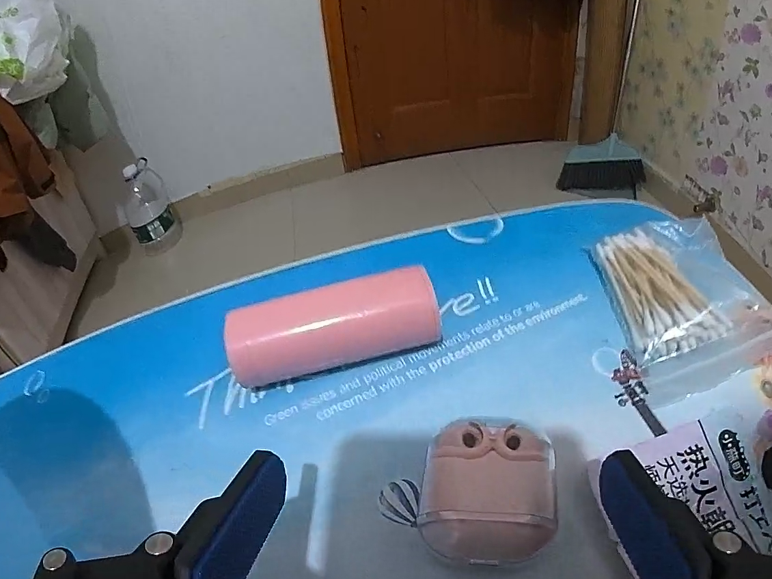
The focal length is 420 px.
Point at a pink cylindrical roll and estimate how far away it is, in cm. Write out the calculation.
Position in the image: (331, 326)
Endpoints: (321, 286), (341, 366)
Size in pixels = √((341 − 321)² + (366 − 286)²) = 82 px
Real size ≈ 3.3 cm
Depth = focal length × real size ÷ size in pixels = 420 × 3.3 ÷ 82 = 16.9 cm
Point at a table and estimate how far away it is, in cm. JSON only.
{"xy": [102, 456], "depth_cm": 14.3}
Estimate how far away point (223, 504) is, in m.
0.079
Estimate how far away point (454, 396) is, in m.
0.164
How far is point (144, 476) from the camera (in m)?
0.138
